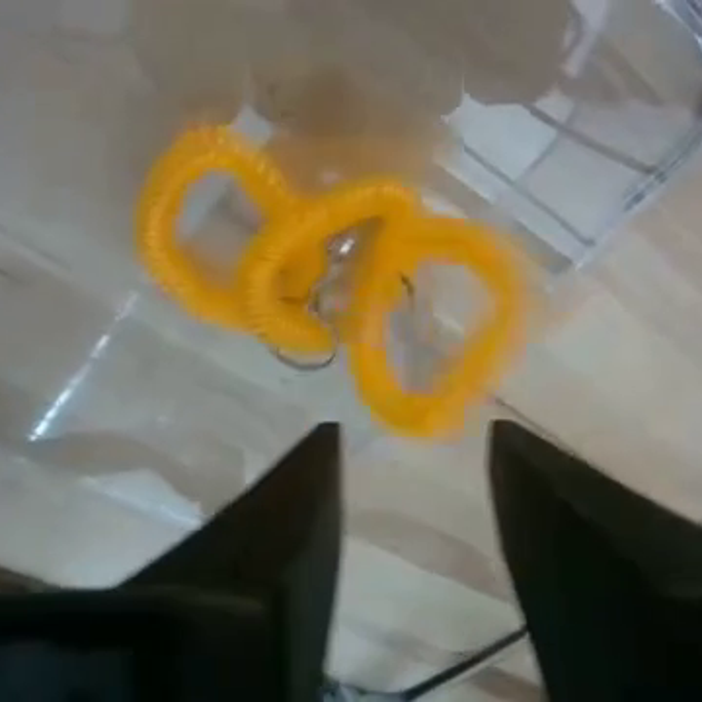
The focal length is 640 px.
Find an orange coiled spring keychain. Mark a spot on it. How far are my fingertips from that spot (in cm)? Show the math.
Where the fingertips would meet: at (429, 456), depth ≈ 10.9 cm
Orange coiled spring keychain: at (277, 256), depth ≈ 13.7 cm
Ahead = object depth − fingertip depth = 13.7 − 10.9 = 2.8 cm
Right of the fingertips ≈ -3.0 cm
Down from the fingertips ≈ -3.8 cm
Straight-line distance = √(ahead² + right² + down²) = √(2.8² + (-3.0)² + (-3.8)²) = 5.6 cm
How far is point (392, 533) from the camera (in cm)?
25.2
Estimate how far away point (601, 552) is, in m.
0.067
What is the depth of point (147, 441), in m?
0.217
